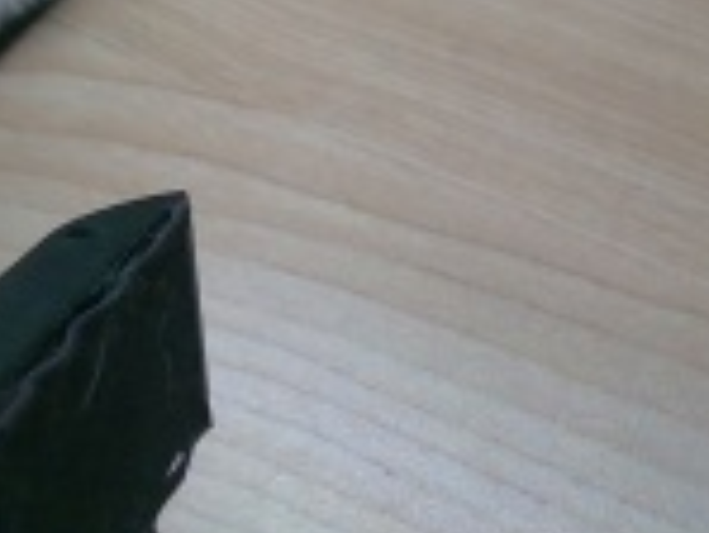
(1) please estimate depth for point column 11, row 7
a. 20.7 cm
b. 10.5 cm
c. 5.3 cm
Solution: a. 20.7 cm
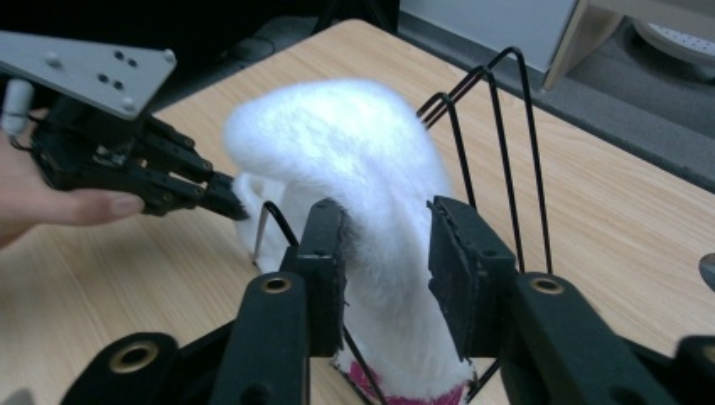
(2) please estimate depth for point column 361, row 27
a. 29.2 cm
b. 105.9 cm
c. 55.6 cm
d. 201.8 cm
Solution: c. 55.6 cm
